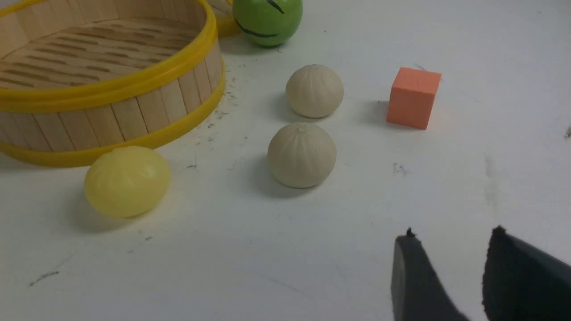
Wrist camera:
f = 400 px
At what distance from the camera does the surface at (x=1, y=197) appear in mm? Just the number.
302
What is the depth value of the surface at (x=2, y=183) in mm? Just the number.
314
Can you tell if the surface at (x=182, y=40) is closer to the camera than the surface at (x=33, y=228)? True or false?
false
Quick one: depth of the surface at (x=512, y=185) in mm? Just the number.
287
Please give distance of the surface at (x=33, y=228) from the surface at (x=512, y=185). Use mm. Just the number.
335
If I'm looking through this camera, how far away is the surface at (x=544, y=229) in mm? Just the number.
258
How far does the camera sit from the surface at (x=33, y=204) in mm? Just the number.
295
